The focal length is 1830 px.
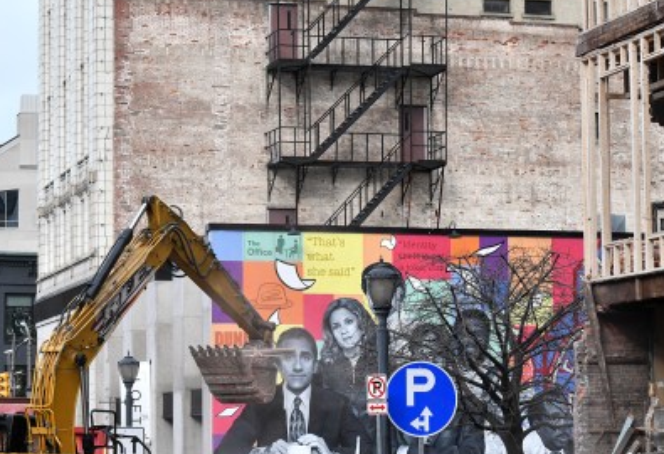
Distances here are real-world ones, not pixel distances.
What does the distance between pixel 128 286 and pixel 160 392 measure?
90.7 feet

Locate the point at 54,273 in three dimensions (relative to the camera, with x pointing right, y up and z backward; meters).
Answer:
(-10.24, -1.70, -67.26)

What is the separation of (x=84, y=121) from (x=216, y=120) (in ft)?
17.2

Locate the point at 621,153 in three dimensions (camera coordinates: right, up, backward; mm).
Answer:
(9834, 2483, -62805)

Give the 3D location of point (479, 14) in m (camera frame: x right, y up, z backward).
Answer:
(5.18, 7.45, -64.67)

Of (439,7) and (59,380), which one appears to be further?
(439,7)

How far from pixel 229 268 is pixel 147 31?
12.0m

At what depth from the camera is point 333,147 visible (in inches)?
2453

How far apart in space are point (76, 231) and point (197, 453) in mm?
13643

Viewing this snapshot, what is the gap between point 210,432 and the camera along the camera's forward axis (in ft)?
169

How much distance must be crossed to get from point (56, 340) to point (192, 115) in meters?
35.3

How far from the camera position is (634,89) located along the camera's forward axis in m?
29.6

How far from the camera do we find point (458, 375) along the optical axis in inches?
1540

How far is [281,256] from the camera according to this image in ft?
174

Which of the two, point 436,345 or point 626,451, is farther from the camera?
point 436,345

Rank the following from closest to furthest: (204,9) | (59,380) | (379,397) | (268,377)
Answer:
(379,397) < (59,380) < (268,377) < (204,9)

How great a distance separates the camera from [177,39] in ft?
201

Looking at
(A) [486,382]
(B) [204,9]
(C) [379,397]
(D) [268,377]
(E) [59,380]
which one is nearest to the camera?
(C) [379,397]

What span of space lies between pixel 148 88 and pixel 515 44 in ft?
43.7

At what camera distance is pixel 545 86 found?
64941 millimetres

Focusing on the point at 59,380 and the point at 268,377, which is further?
the point at 268,377

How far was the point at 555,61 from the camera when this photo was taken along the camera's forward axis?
214 ft

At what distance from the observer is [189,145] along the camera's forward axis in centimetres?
6093
